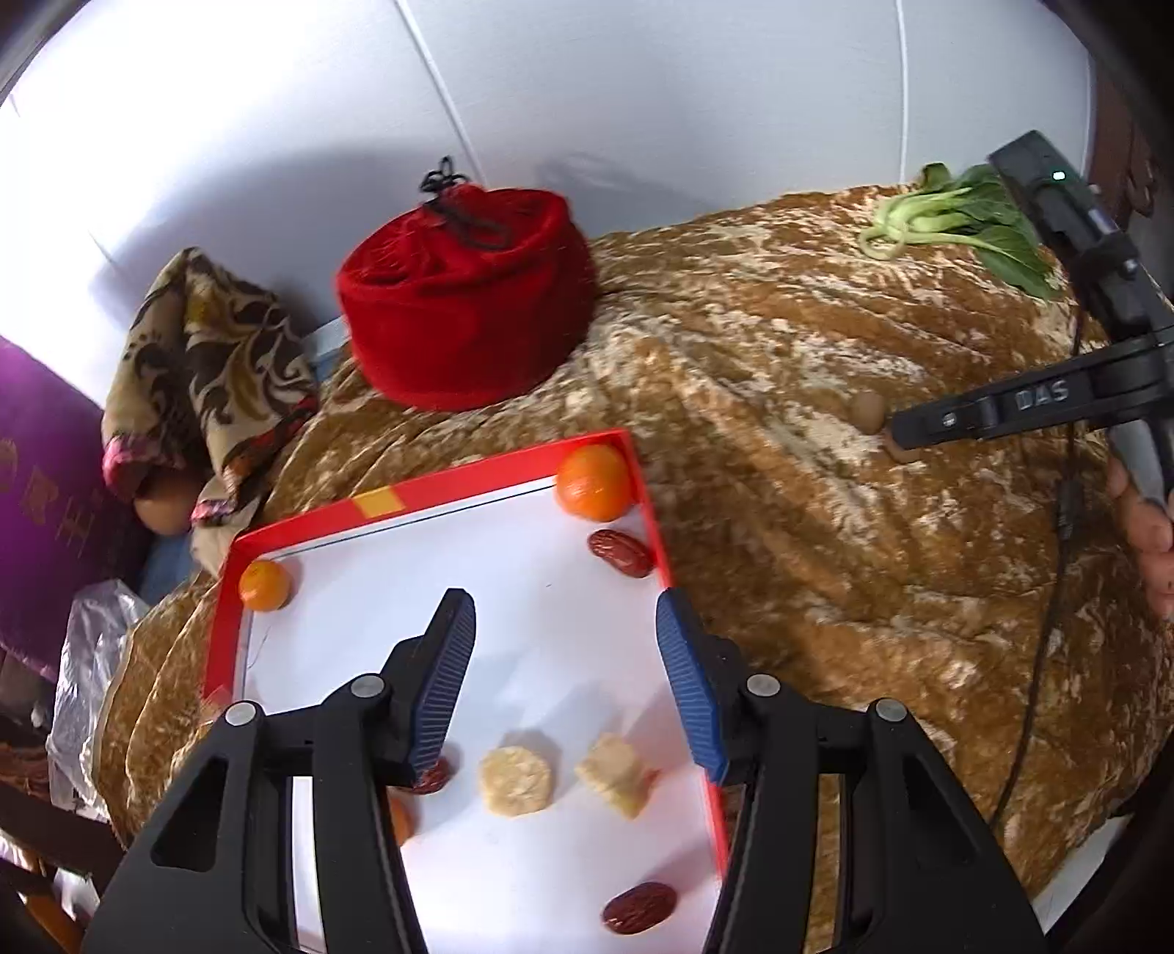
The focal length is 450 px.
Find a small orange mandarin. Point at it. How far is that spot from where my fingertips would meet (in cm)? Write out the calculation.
Where the fingertips would meet: pixel (563, 599), depth ≈ 13.1 cm
Small orange mandarin: pixel (593, 481), depth ≈ 19.0 cm
Ahead = object depth − fingertip depth = 19.0 − 13.1 = 5.9 cm
Right of the fingertips ≈ 1.2 cm
Down from the fingertips ≈ -3.5 cm
Total distance = √(ahead² + right² + down²) = √(5.9² + 1.2² + (-3.5)²) = 7.0 cm
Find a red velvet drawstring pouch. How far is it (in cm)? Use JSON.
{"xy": [467, 299], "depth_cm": 21.8}
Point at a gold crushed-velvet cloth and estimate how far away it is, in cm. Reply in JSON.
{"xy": [862, 574], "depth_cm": 16.7}
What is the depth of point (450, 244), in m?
0.226
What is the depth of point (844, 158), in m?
0.265
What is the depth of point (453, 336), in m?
0.226
